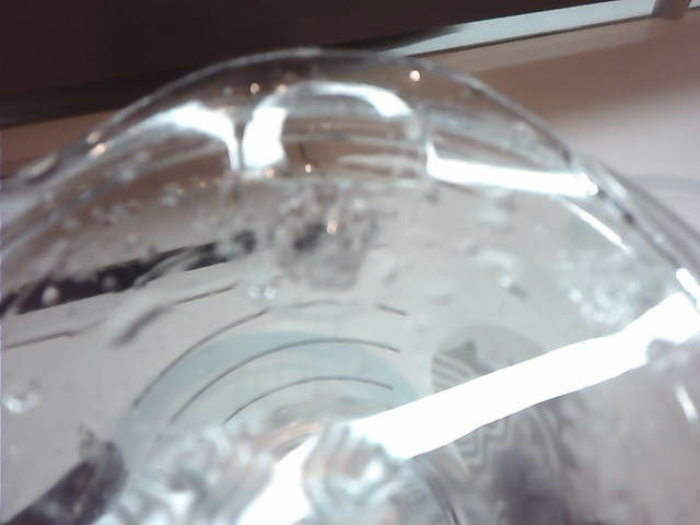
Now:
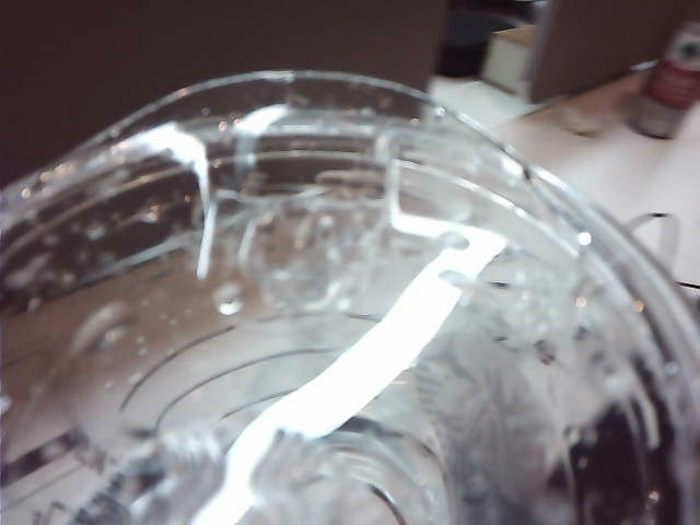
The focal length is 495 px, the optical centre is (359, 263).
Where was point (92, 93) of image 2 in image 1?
out of view
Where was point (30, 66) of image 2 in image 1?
out of view
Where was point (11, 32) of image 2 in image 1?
out of view
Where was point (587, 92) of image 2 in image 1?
out of view
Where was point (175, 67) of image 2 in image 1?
out of view
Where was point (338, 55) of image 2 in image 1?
out of view
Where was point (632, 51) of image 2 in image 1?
out of view
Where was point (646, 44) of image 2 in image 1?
out of view
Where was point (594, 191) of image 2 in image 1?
out of view
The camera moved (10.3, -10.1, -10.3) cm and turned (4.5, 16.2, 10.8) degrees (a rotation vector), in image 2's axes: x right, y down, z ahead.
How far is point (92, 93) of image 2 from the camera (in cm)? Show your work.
In image 1: out of view, so can't triangulate
Depth by eye ≈ 32.7 cm
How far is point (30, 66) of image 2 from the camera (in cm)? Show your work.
In image 1: out of view, so can't triangulate
Depth by eye ≈ 29.4 cm
